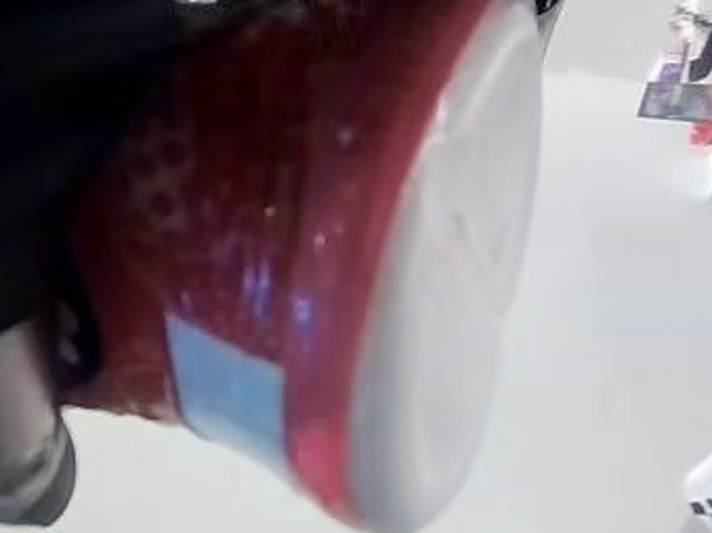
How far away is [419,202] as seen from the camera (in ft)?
0.21

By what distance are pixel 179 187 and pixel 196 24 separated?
0.02 metres

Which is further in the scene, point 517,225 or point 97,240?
point 517,225

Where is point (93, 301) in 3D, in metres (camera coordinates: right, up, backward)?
(-0.030, -0.004, -0.071)

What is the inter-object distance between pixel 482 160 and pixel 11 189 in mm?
52

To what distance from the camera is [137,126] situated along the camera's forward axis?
0.07 m

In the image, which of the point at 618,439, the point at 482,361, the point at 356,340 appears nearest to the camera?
the point at 356,340

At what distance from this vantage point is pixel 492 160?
79 millimetres

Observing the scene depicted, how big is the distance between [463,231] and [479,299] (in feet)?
0.04

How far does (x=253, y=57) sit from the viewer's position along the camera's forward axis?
2.75 inches

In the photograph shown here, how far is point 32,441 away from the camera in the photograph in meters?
0.07

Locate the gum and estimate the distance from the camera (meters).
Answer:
[320,282], 0.064 meters

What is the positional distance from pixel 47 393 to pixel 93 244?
0.02 metres

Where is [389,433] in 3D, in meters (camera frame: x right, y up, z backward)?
(0.003, -0.018, -0.069)

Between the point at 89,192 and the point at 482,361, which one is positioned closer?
the point at 89,192

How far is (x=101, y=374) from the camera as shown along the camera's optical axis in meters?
0.07

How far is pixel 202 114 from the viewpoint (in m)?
0.07

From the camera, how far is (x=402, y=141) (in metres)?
0.07
